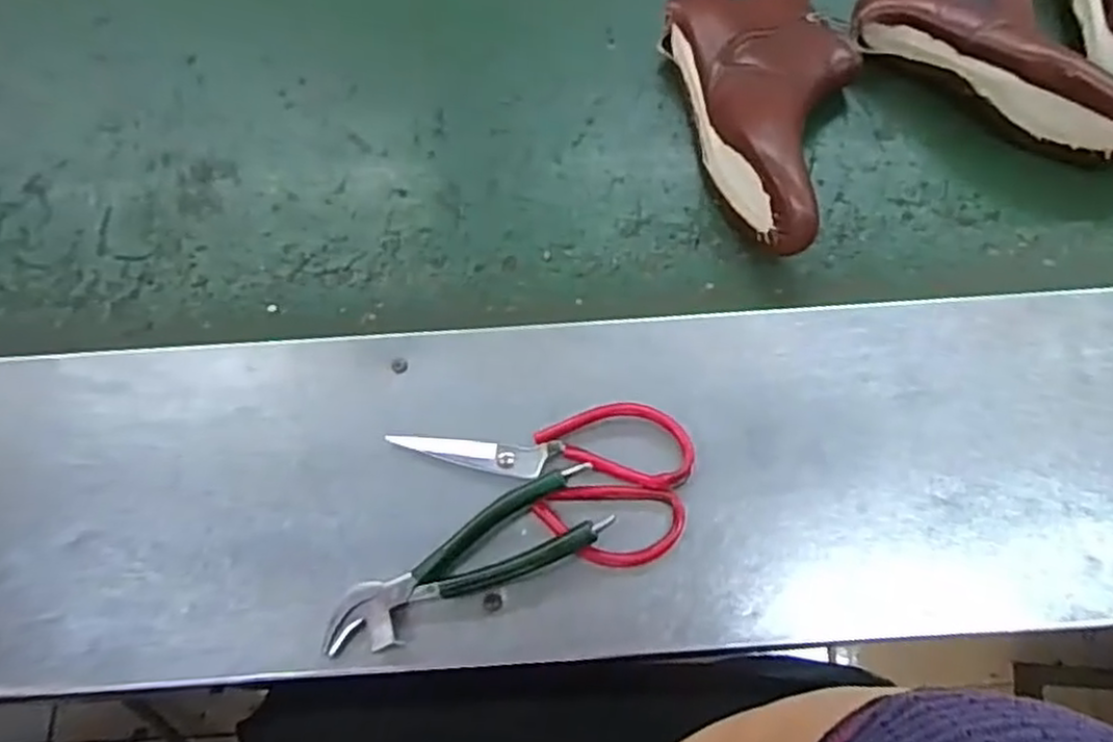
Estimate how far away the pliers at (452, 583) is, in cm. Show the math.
Opposite edges: (328, 659), (606, 517)
True size across the view ≈ 20.2 cm
Apparent size = √((606 − 328)² + (659 − 517)²) = 312 px
Focal length ≈ 770 px
Depth = focal length × true size / apparent size = 770 × 20.2 / 312 = 49.9 cm
